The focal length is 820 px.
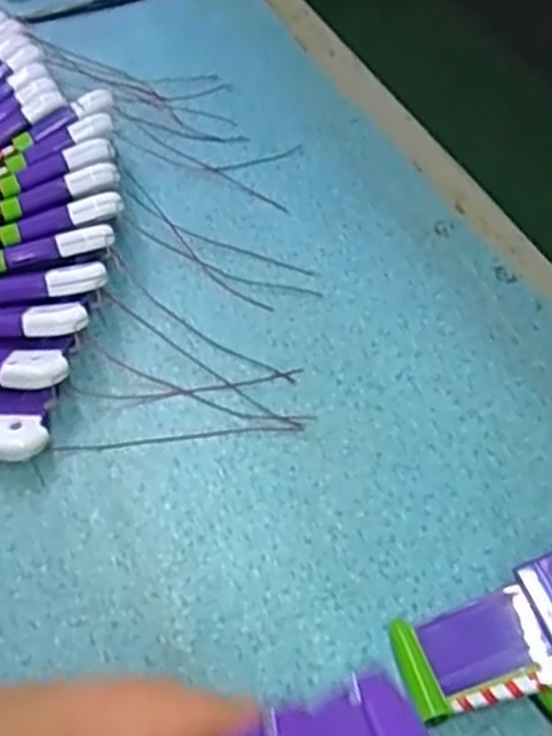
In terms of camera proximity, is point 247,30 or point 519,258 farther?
point 247,30

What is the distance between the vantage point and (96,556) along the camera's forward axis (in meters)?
0.371

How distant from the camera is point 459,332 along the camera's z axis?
0.429 m

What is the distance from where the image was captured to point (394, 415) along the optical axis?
404 millimetres

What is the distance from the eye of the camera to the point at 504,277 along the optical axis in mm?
448

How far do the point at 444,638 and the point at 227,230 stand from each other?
0.791ft

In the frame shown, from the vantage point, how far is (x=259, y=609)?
0.358 metres

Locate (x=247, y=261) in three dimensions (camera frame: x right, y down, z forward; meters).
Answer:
(-0.016, -0.060, 0.458)

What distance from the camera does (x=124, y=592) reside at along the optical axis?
1.189 feet

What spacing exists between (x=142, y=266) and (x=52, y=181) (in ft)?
0.223

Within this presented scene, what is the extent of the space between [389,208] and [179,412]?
174 mm

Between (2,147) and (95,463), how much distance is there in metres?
0.196

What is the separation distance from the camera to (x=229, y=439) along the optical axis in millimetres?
399

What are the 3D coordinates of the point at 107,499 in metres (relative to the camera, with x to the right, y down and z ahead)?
(-0.077, 0.059, 0.384)

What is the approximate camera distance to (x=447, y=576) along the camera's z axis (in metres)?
0.363

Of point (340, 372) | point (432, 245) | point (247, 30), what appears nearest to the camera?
point (340, 372)

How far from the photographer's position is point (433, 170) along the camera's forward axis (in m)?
0.493

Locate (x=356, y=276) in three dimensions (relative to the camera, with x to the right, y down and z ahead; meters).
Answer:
(0.044, -0.051, 0.451)

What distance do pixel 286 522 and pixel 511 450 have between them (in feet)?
0.355

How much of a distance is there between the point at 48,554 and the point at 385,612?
14.5cm

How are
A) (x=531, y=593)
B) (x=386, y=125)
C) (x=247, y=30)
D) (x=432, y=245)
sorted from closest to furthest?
(x=531, y=593) < (x=432, y=245) < (x=386, y=125) < (x=247, y=30)

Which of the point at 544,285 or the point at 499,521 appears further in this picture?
the point at 544,285

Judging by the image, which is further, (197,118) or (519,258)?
(197,118)
